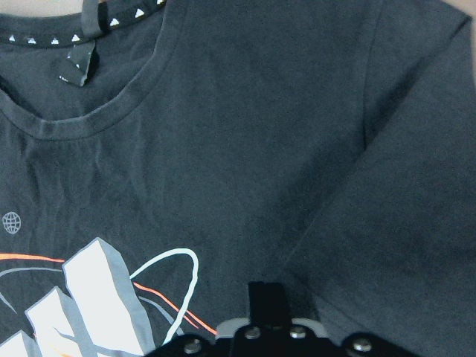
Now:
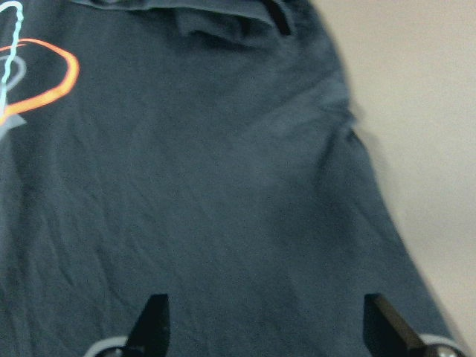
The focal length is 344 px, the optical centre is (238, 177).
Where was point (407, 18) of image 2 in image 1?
out of view
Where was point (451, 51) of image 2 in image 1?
out of view
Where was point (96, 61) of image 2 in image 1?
[223, 297]
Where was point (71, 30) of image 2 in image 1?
[199, 241]
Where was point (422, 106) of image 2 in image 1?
out of view
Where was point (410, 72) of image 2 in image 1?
out of view
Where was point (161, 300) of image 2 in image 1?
on the gripper
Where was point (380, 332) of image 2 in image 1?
on the gripper
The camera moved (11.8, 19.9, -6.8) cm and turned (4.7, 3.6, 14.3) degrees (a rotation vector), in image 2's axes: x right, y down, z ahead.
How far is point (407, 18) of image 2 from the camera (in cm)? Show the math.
Same point in image 1: out of view, so can't triangulate
Depth by eye ≈ 24.1 cm
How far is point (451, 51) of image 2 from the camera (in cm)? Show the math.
Same point in image 1: out of view, so can't triangulate
Depth by eye ≈ 23.0 cm
